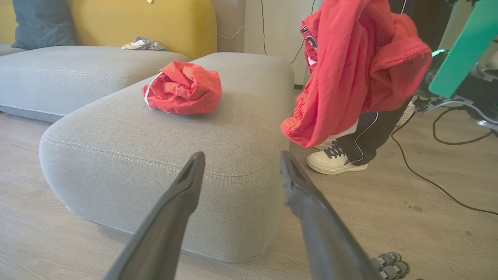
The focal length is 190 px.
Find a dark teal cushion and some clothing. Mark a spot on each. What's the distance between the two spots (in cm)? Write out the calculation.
Dark teal cushion: pixel (45, 28), depth ≈ 115.6 cm
Clothing: pixel (182, 92), depth ≈ 37.4 cm
Offset in the image plane ≈ 132.9 cm
Depth offset = 115.6 − 37.4 = 78.2 cm
Straight-line distance = √(offset in the image plane² + depth offset²) = √(132.9² + 78.2²) = 154.2 cm
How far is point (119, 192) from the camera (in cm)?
37.3
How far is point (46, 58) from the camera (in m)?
0.897
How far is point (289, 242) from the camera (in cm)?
56.9
